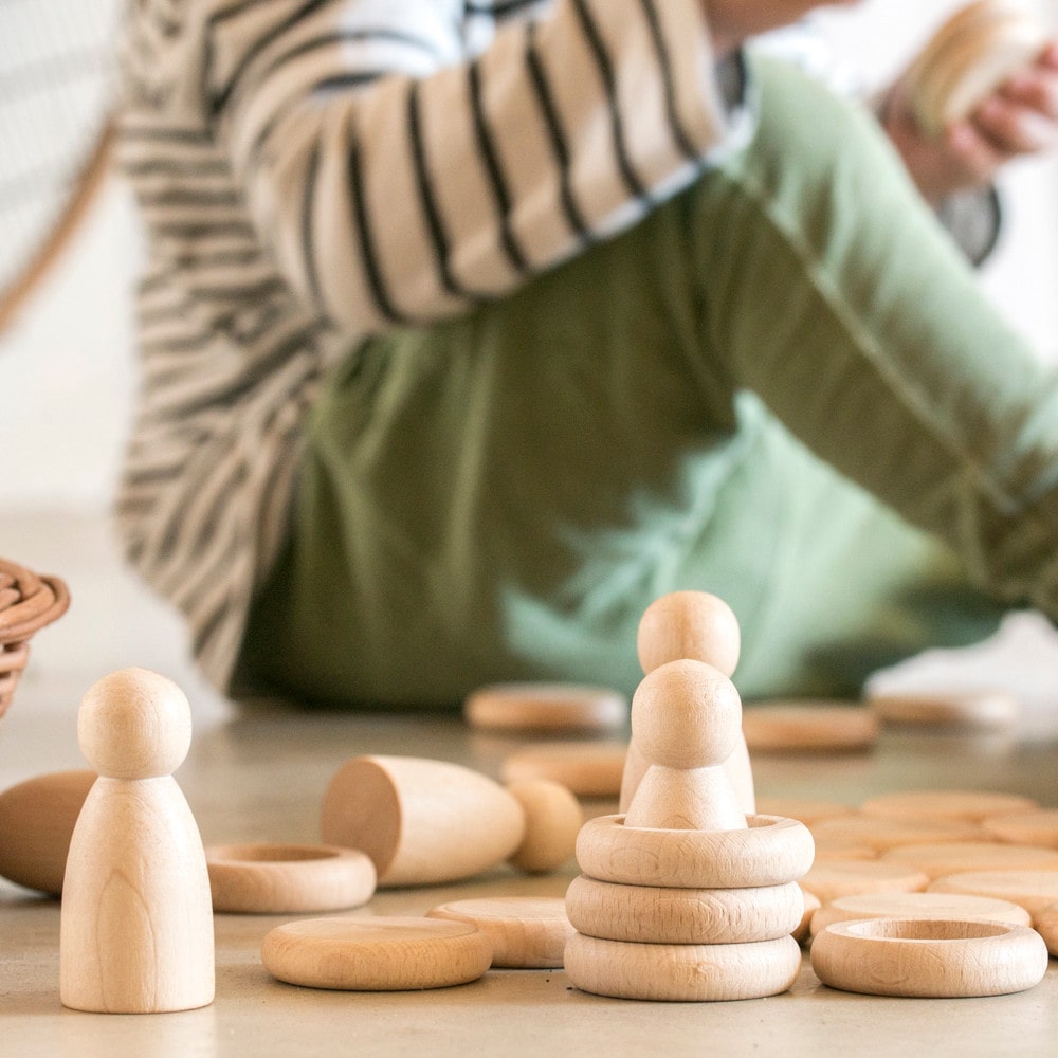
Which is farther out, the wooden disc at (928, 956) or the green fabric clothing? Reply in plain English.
The green fabric clothing sits farther back.
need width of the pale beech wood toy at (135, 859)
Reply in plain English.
2.8 cm wide.
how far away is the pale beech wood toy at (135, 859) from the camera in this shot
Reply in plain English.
About 48.9 cm.
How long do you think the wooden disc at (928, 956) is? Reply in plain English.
close to 5.1 cm
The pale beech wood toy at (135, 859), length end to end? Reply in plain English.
7.1 cm or so.
